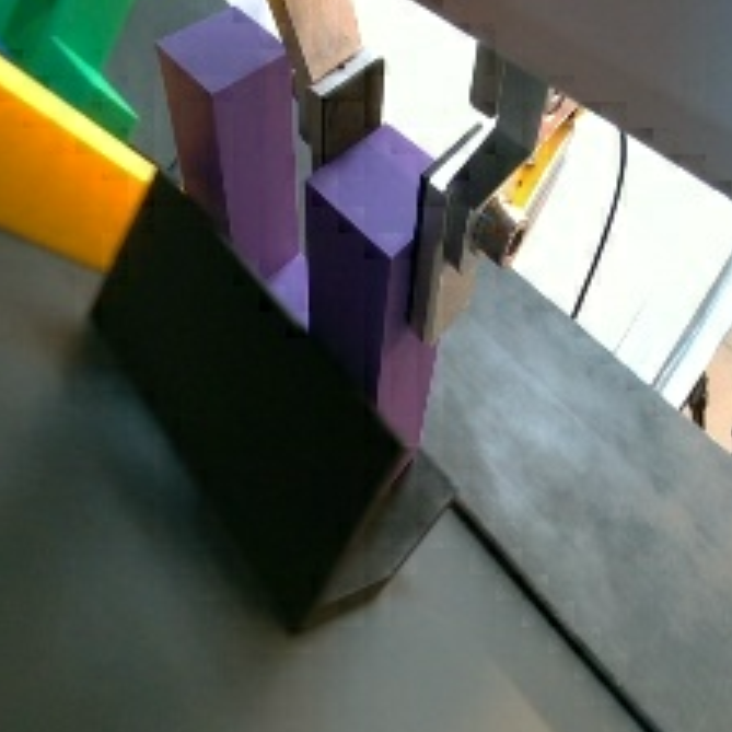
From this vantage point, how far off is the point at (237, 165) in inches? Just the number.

6

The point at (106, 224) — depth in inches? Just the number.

8

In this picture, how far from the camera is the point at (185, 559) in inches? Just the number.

5

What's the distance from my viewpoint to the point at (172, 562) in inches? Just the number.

5

